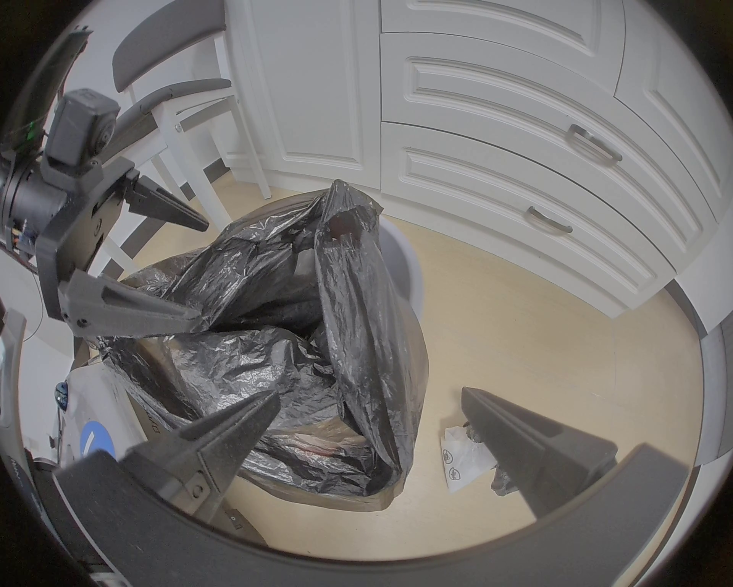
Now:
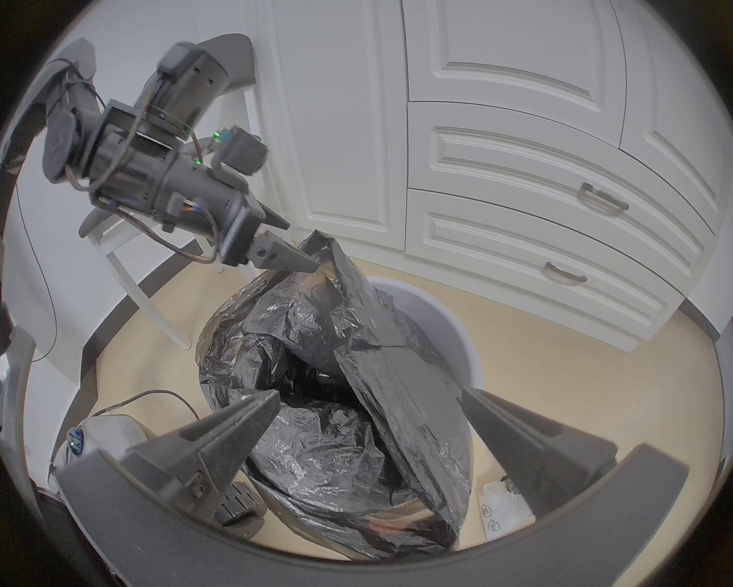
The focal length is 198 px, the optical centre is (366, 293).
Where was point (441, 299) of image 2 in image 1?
[417, 241]
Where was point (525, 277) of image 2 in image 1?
[506, 222]
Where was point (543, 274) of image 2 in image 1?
[525, 219]
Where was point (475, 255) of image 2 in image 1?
[454, 194]
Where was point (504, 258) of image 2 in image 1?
[484, 199]
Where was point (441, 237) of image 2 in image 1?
[417, 174]
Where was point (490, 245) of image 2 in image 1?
[469, 184]
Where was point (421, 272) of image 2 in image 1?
[398, 213]
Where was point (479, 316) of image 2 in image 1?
[456, 260]
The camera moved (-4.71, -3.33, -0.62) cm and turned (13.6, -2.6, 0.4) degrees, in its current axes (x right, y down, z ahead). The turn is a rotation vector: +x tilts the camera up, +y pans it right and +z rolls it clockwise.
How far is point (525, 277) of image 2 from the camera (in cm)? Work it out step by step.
In image 1: (506, 222)
Lens distortion: too large to triangulate
Depth ≈ 39.1 cm
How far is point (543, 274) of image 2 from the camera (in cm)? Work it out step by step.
In image 1: (525, 219)
Lens distortion: too large to triangulate
Depth ≈ 36.1 cm
